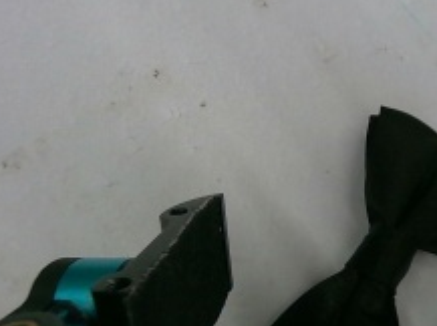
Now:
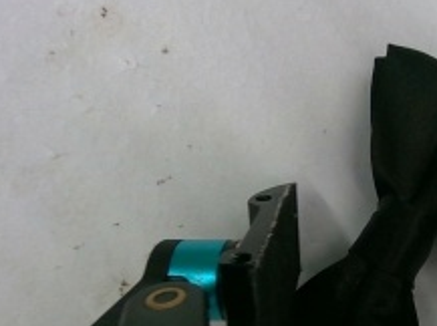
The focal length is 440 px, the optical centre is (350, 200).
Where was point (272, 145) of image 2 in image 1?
[286, 182]
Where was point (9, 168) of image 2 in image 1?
[72, 192]
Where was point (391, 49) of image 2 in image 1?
[383, 109]
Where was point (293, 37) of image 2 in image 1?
[304, 98]
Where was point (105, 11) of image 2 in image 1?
[157, 72]
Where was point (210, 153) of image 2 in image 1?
[235, 186]
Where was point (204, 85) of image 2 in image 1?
[233, 133]
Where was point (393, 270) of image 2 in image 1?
[379, 278]
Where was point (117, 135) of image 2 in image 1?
[161, 170]
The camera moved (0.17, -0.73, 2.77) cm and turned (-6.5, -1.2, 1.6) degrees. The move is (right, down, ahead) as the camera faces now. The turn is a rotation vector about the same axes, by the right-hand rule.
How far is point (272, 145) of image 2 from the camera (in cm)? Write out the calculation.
Same point in image 1: (286, 182)
Lens distortion: small
Without the rotation = (286, 182) rotated by (6.5, 1.2, -1.6) degrees = (294, 133)
Disparity in x = 294 − 272 = 22 px
Pixels from centre = 294 − 350 = -56 px
Depth = (focal length × move right − pixels from centre × move ahead) / disparity = (440 × 0.17 − (-56) × 2.77) / 22 = (74.8 − (-155.12)) / 22 = 229.92 / 22 = 10.5 cm
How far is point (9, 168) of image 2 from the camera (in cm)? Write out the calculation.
Same point in image 1: (72, 192)
Lens distortion: too large to triangulate
Depth ≈ 11.2 cm
